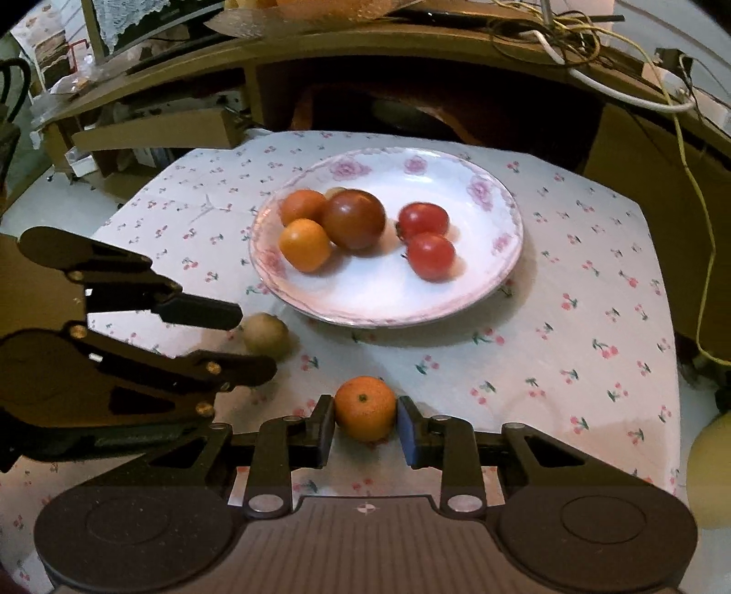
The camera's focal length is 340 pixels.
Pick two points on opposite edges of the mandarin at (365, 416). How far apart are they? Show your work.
Actual span ~ 2.9 cm
Endpoints: (365, 376), (365, 442)
Span in the image = 442 - 376 = 66 px
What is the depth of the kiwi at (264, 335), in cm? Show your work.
Actual span ~ 3.3 cm
Endpoints: (252, 314), (281, 361)
Span in the image = sqrt((281 - 252)**2 + (361 - 314)**2) = 55 px
Distance = focal length * actual span / span in the image = 340 * 3.3 / 55 = 20.4 cm
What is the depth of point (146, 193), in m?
0.34
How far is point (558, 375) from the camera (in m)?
0.17
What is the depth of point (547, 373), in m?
0.18
